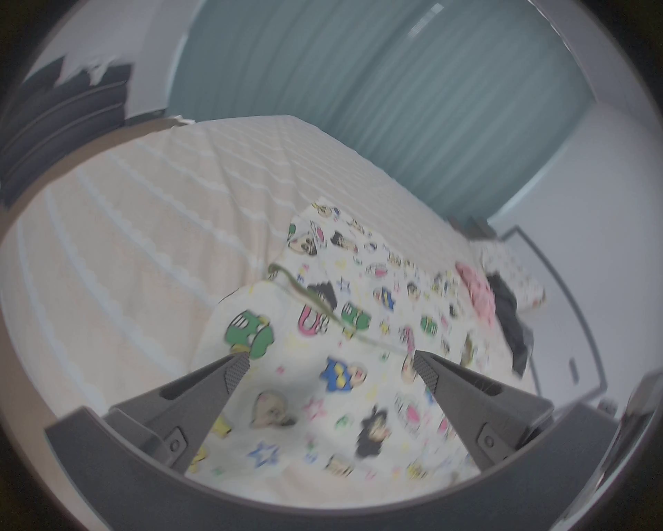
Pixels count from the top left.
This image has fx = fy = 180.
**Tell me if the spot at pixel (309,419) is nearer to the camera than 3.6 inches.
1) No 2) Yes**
1

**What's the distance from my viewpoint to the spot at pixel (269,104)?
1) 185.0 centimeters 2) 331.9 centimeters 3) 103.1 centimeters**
3

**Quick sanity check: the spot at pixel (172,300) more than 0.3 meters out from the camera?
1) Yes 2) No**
2

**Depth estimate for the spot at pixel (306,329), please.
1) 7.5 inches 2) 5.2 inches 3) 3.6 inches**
1

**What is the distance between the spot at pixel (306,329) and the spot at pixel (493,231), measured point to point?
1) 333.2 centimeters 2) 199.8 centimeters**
2

